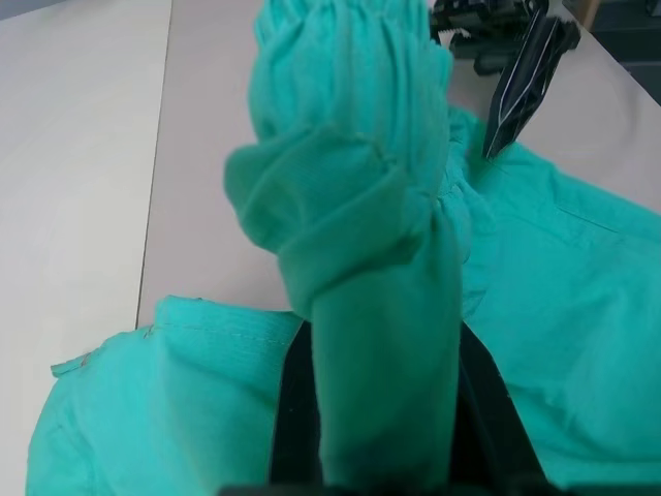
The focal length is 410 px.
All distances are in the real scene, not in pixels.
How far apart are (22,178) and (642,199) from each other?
50.3 centimetres

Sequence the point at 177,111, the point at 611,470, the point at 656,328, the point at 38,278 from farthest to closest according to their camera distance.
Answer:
the point at 177,111 → the point at 38,278 → the point at 656,328 → the point at 611,470

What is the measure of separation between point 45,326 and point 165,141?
18.0 centimetres

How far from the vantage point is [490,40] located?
0.857ft

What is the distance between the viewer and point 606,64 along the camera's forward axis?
1.004 feet

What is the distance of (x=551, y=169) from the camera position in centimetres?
22.2

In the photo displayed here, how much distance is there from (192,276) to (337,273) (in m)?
0.24

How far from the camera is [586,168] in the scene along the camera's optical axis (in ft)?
0.86

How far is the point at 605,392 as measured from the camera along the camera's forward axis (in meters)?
0.17

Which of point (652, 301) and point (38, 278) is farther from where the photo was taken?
point (38, 278)

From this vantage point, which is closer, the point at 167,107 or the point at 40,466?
the point at 40,466

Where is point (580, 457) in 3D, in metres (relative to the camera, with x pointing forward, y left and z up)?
(0.160, -0.100, -0.083)

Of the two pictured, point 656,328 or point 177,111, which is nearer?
point 656,328

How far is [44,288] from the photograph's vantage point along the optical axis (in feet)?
0.99

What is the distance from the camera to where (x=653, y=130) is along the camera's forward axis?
0.27m

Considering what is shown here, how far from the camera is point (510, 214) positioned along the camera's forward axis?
0.22 metres

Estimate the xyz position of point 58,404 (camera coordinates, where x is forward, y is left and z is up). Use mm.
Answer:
(189, 128, -73)

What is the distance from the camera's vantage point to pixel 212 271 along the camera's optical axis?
27.7 cm

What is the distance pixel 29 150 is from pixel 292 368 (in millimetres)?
461

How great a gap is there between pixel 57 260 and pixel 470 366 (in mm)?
341

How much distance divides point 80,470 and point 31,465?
0.03 m

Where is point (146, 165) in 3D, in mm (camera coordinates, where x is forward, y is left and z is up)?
(351, 159, 73)

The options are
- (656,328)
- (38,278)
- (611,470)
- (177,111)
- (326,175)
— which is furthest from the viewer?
(177,111)
